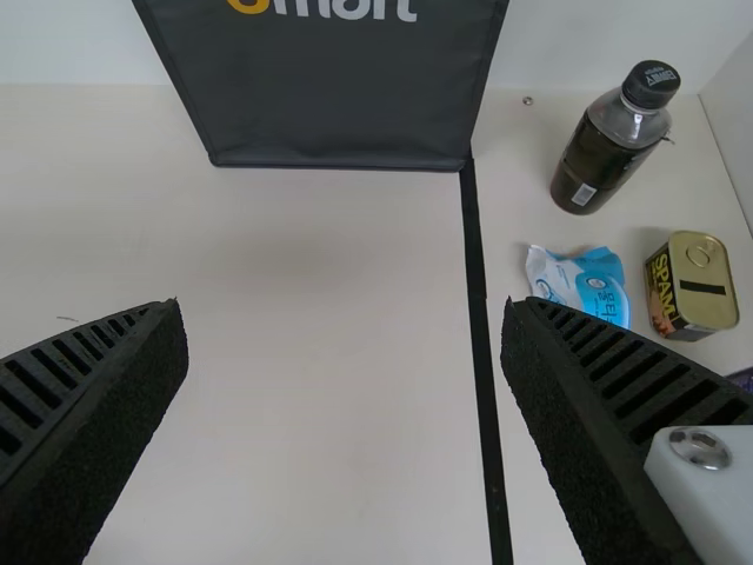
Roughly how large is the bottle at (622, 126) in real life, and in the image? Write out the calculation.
Physical span ≈ 16.8 cm
Opposite edges: (556, 201), (673, 69)
Span in pixels = √((673 − 556)² + (201 − 69)²) = 176 px
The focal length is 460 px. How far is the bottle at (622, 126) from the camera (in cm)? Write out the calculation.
Depth = focal length × physical span / span in pixels = 460 × 16.8 / 176 = 43.9 cm
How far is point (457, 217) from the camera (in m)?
0.522
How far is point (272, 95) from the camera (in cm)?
44.8
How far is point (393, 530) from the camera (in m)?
0.386
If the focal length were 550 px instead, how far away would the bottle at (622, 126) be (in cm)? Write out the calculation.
Depth = focal length × physical span / span in pixels = 550 × 16.8 / 176 = 52.5 cm
